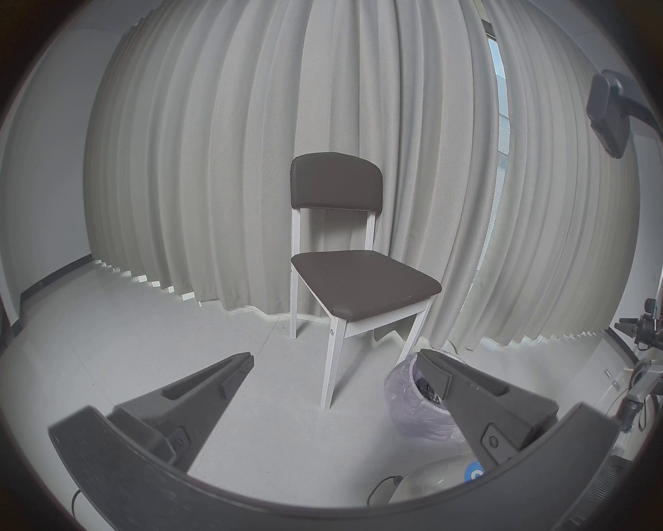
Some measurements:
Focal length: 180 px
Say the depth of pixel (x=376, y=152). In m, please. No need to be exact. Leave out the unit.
0.64
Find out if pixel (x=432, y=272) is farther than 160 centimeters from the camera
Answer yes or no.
no
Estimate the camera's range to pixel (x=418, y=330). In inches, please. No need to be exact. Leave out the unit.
22
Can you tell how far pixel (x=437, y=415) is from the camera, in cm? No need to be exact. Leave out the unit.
31
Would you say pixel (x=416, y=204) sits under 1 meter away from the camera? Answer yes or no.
yes
